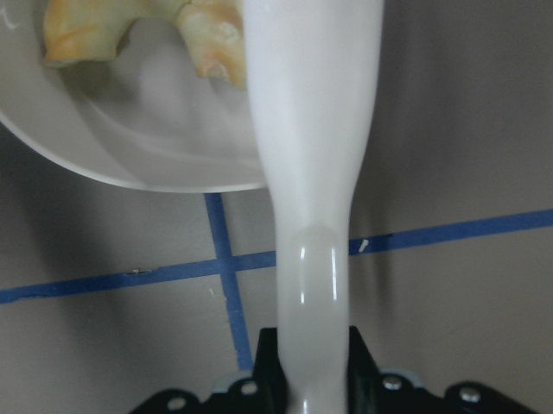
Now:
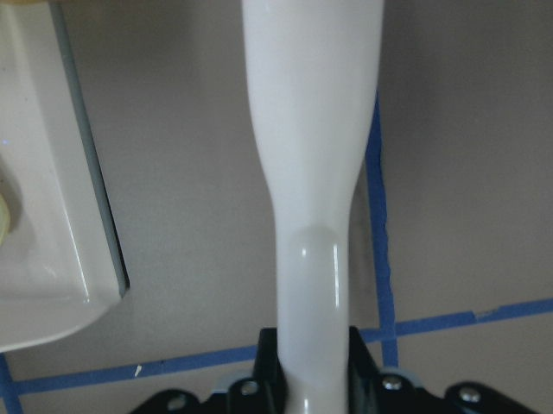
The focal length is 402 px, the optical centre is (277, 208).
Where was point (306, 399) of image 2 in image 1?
moved
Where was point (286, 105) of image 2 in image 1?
moved
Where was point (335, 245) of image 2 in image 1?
moved
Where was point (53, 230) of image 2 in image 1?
hidden
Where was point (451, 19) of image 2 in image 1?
out of view
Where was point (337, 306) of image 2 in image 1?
moved
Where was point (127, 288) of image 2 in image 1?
hidden
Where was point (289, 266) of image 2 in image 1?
moved
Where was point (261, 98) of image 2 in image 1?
moved
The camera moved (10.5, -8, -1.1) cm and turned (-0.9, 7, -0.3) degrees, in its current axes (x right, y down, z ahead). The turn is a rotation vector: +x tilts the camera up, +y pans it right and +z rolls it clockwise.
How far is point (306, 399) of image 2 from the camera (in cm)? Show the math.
Same point in image 1: it moved, so can't triangulate
Depth: about 12.8 cm
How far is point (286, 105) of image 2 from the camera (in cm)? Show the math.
Same point in image 1: it moved, so can't triangulate
Depth: about 11.9 cm
